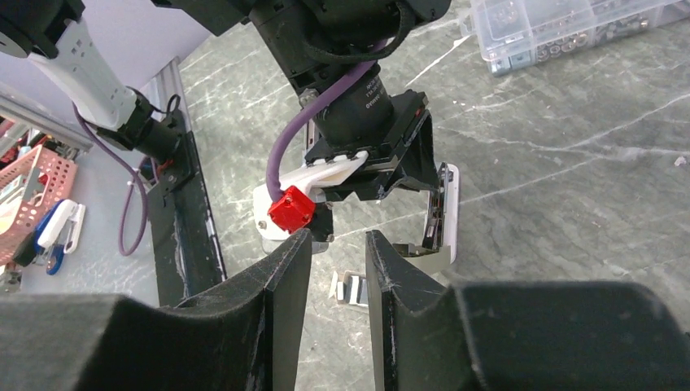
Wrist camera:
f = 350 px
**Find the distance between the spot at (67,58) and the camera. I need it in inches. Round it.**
It's about 15 inches away.

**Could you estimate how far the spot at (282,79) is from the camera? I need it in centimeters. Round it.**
Depth: 59 centimeters.

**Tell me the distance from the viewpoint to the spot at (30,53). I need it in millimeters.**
It's about 342 millimeters away.

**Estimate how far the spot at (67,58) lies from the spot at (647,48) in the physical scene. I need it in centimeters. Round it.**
Looks like 59 centimeters.

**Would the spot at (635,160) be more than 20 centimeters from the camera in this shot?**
yes

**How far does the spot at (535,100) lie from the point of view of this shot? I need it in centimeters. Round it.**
The spot at (535,100) sits about 36 centimeters away.

